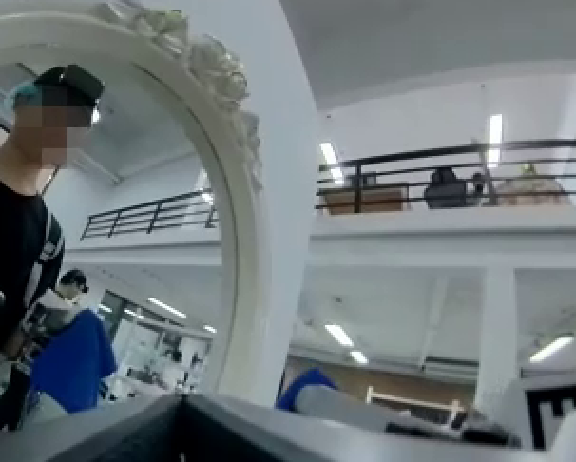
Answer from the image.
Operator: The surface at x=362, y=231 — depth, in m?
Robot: 2.857
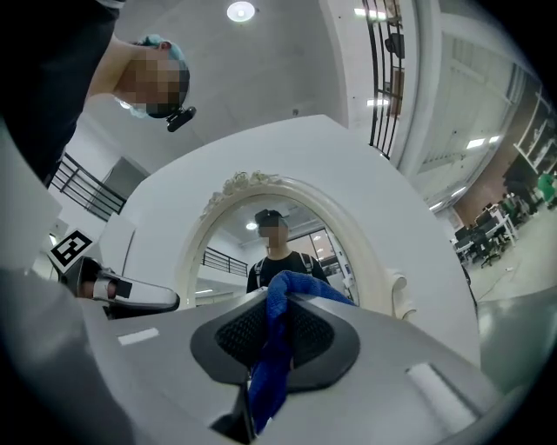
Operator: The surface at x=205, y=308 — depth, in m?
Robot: 0.068
